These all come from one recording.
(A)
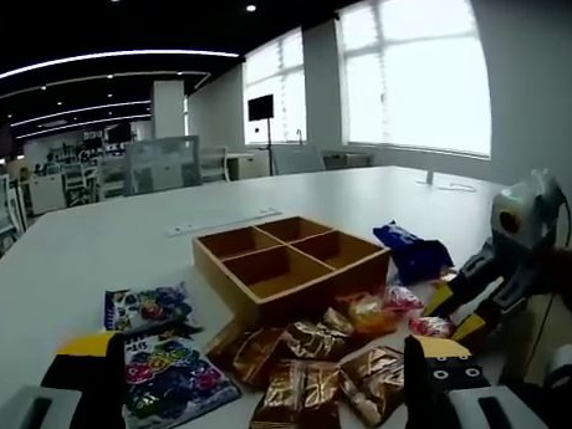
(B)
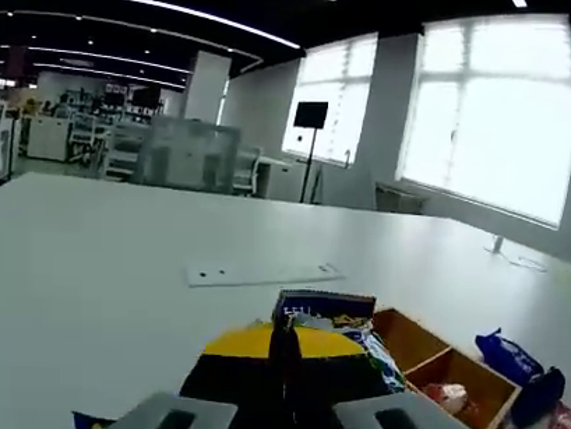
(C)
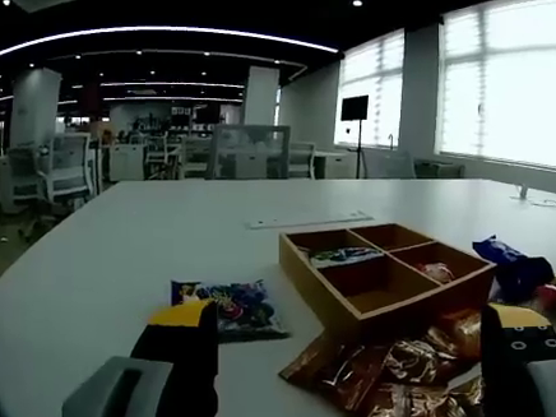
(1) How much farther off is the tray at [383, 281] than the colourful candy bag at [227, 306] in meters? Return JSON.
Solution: {"estimate_m": 0.06}
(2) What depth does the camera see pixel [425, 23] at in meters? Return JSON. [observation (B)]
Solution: {"estimate_m": 2.43}
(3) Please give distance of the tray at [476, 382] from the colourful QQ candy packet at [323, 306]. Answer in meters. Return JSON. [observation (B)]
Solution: {"estimate_m": 0.24}
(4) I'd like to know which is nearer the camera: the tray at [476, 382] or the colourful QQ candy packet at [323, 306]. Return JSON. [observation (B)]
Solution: {"estimate": "colourful QQ candy packet"}
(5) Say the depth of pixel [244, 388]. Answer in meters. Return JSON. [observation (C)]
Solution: {"estimate_m": 0.17}
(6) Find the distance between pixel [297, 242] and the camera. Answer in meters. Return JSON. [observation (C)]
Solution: {"estimate_m": 0.38}
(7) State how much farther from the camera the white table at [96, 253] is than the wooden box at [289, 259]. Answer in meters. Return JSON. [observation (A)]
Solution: {"estimate_m": 0.06}
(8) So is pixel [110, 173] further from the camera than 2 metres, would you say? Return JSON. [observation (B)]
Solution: {"estimate": true}
